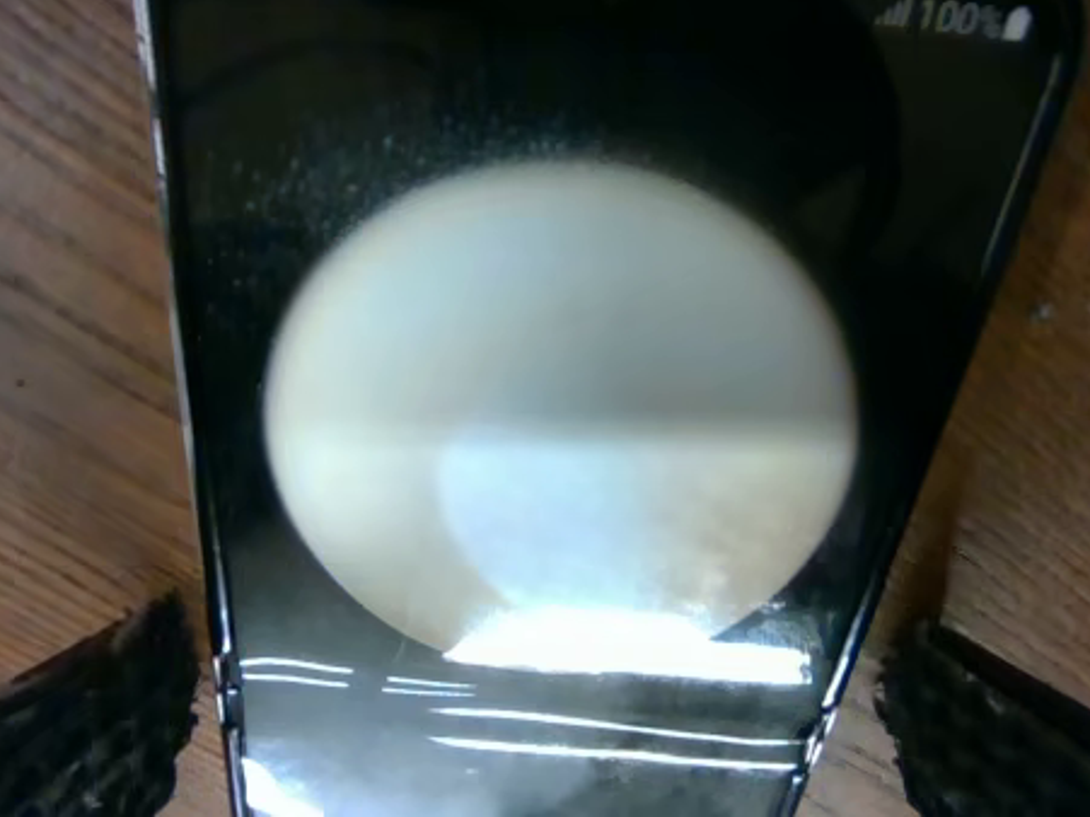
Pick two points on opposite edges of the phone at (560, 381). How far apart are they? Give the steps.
Actual size ≈ 7.9 cm
Endpoints: (182, 381), (958, 381)
Apparent size = 958 − 182 = 776 px
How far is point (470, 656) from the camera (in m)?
0.09
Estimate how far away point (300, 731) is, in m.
0.10
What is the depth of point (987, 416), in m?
0.09
